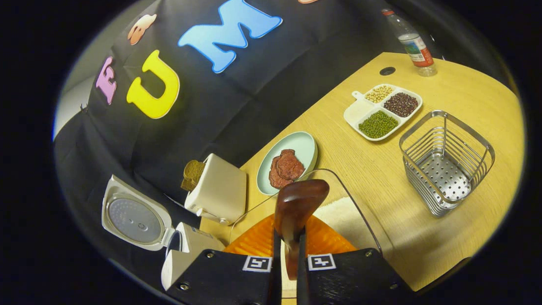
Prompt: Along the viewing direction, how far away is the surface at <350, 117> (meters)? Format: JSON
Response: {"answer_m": 0.330}

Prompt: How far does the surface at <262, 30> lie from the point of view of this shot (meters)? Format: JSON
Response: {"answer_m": 0.404}

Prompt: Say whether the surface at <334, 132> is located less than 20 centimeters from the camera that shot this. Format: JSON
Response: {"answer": false}

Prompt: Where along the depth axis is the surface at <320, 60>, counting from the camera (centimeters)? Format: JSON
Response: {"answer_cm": 46.5}

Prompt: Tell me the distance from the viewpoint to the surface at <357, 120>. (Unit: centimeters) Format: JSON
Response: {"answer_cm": 30.2}

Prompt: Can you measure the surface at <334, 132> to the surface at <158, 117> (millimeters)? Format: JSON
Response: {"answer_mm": 767}

